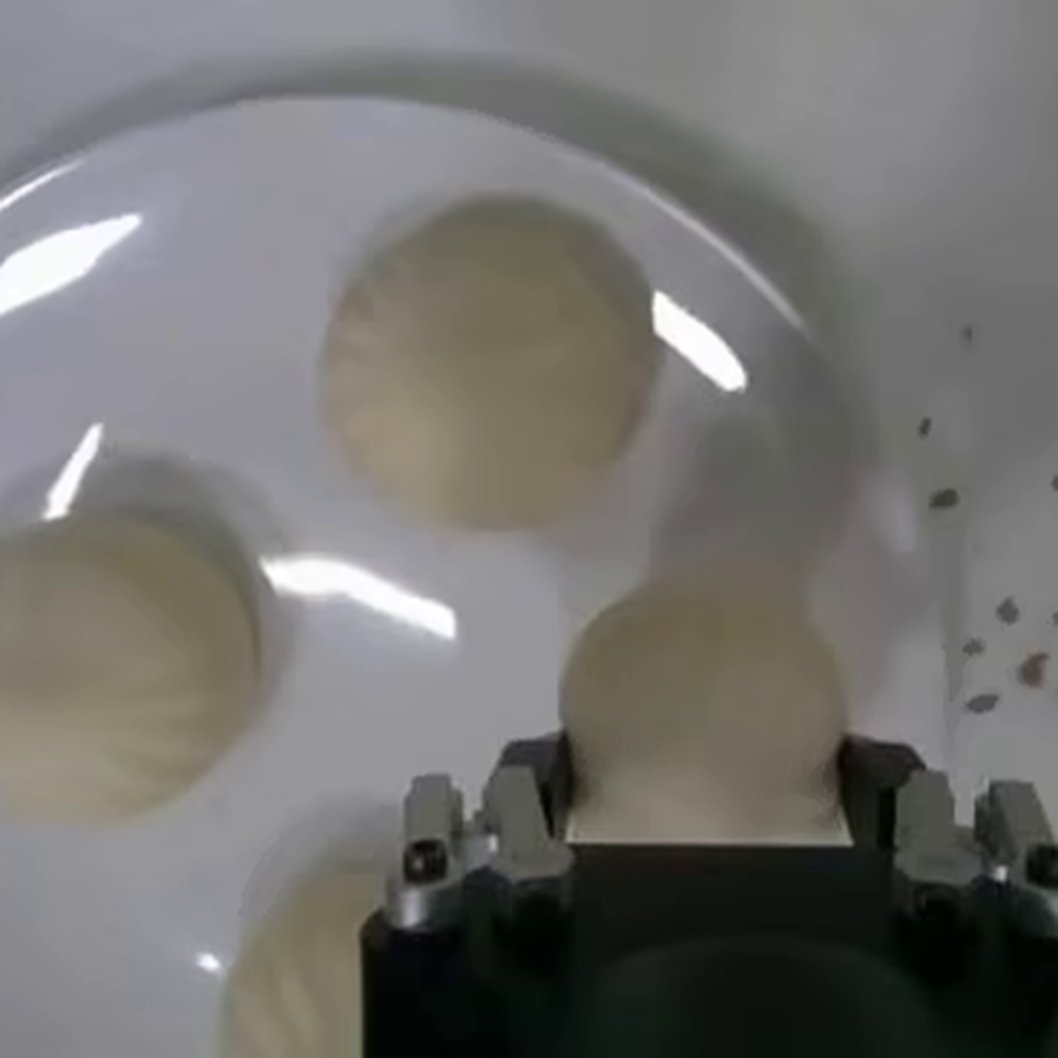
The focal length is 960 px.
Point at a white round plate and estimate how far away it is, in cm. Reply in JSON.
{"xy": [79, 369], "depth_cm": 25.0}
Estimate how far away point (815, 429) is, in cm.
26.4
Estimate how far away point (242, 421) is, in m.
0.261
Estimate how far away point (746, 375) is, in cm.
26.2
